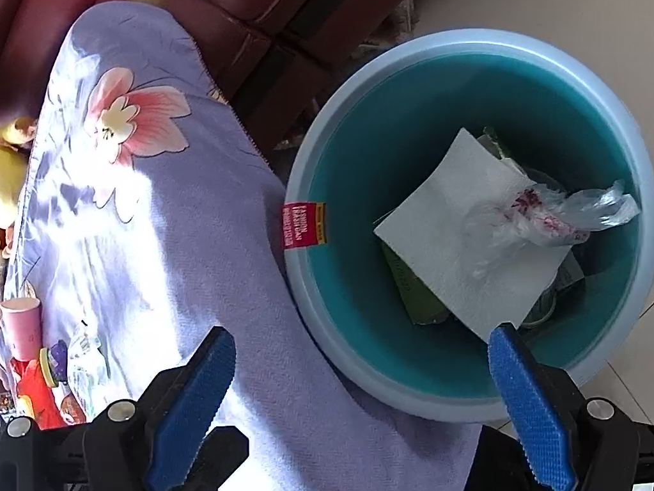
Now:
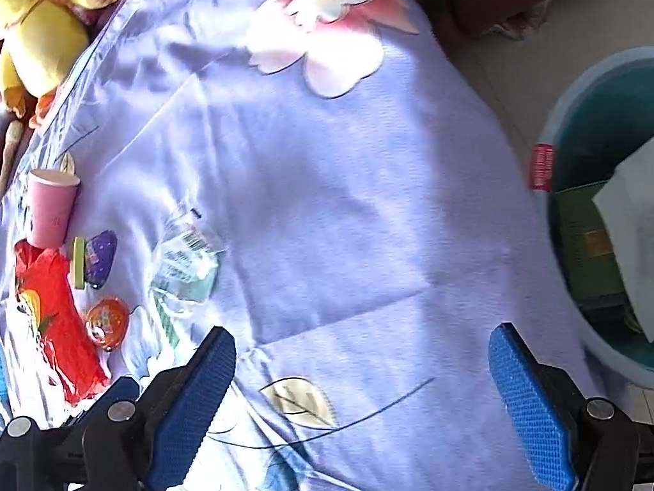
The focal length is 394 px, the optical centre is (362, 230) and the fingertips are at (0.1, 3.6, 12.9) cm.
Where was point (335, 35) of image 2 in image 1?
[120, 170]
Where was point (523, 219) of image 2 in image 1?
[226, 296]
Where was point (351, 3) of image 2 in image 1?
[121, 141]
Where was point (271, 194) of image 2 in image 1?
[117, 301]
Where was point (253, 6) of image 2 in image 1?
[84, 151]
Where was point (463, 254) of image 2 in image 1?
[193, 332]
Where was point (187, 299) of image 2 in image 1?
[96, 385]
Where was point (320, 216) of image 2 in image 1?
[135, 314]
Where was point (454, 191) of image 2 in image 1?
[179, 285]
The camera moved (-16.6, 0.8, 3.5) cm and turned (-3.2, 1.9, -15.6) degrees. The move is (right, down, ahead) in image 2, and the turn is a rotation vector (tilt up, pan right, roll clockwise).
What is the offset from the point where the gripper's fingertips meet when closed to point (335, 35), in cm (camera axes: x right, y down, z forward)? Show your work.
In image 1: (120, 170)
Lens distortion: too large to triangulate
Depth by eye: about 22.5 cm
Right of the camera: about -1.7 cm
Down from the camera: about -12.2 cm
From the fingertips = (right, down, depth) - fingertips = (-1.7, -12.2, 22.5) - (0.1, 3.6, 12.9) = (-1.8, -15.8, 9.6) cm
Between the fingers? no
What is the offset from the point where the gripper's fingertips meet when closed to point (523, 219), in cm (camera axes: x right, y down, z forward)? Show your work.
In image 1: (226, 296)
Lens distortion: small
With the camera's turn undone = (226, 296) rotated by (3.2, -1.9, 15.6) degrees = (202, 234)
Parallax in x = 202 - 523 = -321 px
Pixels from centre = 202 - 362 = -160 px
Depth = (focal length * move right - pixels from centre * move ahead) / parallax = (394 * (-16.6) - (-160) * 3.5) / (-321) = (-6540.4 - (-560)) / (-321) = -5980.4 / (-321) = 18.6 cm
Right of the camera: about 8.1 cm
Down from the camera: about -0.5 cm
From the fingertips = (right, down, depth) - fingertips = (8.1, -0.5, 18.6) - (0.1, 3.6, 12.9) = (8.0, -4.1, 5.7) cm
Between the fingers? no
